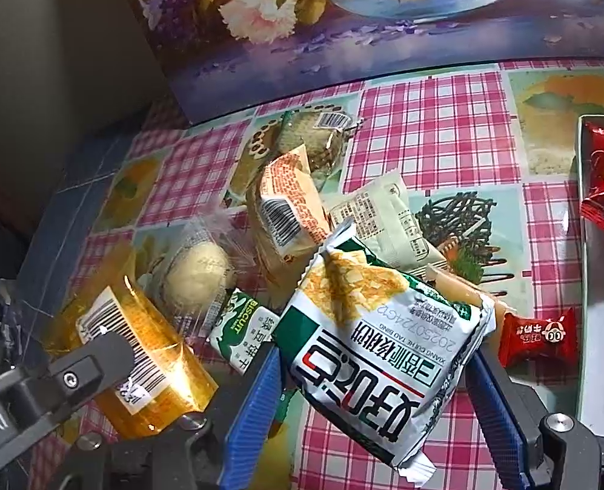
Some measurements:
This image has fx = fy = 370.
1. What is the depth value of the red candy at <537, 331>?
A: 148 mm
B: 279 mm
A
2. What depth does the camera see the pale packet at <389, 223> at?
A: 213 mm
B: 306 mm
A
3. How much more remote from the camera is the spot at <254, 20> than the green-and-white biscuit packet at <383, 338>?
A: 1335 mm
B: 388 mm
C: 209 mm
D: 719 mm
C
4. how far away is the small green biscuit packet at <240, 323> from the camera in this shot
A: 334 mm
B: 223 mm
C: 501 mm
B
5. Which has the larger depth value, the spot at <208, 200> or the orange-and-cream packet at <286, 211>?
A: the orange-and-cream packet at <286, 211>
B: the spot at <208, 200>
B
